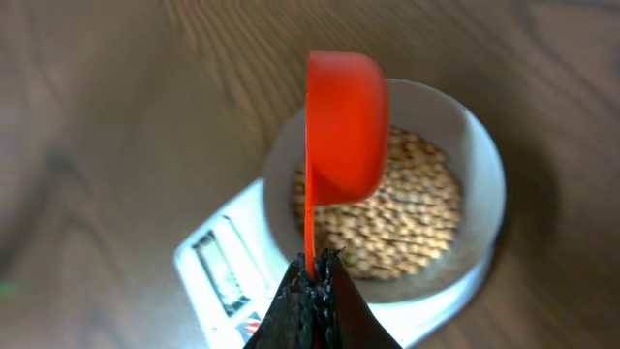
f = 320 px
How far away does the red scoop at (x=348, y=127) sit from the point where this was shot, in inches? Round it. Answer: ~4 in
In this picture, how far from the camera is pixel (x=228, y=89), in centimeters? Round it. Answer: ~32 cm
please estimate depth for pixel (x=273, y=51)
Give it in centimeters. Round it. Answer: ~32 cm
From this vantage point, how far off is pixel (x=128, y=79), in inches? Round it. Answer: ~15 in
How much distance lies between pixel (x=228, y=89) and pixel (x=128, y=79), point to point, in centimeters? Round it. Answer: ~15 cm
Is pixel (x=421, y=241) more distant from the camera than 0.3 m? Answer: No
